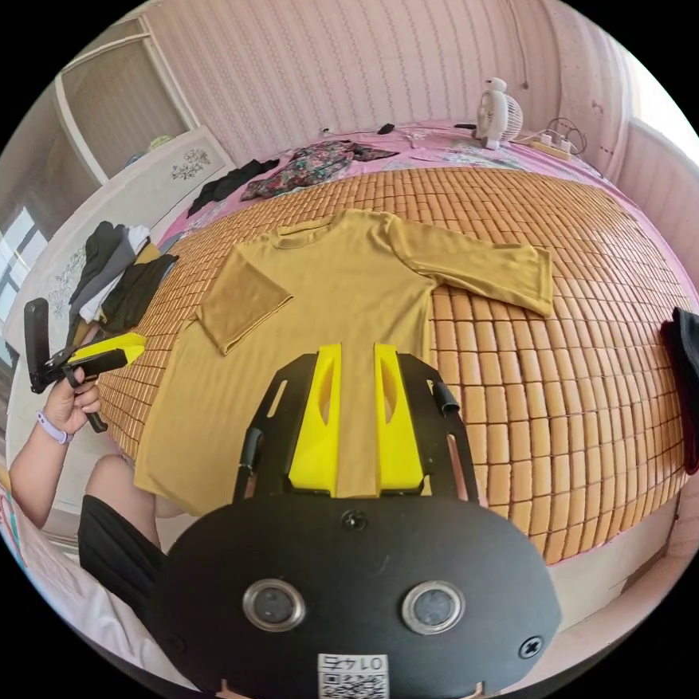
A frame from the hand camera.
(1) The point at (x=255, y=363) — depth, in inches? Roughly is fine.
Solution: 11 in
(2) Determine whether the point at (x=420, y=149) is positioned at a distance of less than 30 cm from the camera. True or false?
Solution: false
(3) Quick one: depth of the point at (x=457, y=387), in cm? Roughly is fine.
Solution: 20 cm
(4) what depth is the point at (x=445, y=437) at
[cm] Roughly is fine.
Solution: 7 cm
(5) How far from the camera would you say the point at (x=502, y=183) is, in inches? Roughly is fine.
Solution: 14 in
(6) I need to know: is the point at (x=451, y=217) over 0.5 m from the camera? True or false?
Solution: false
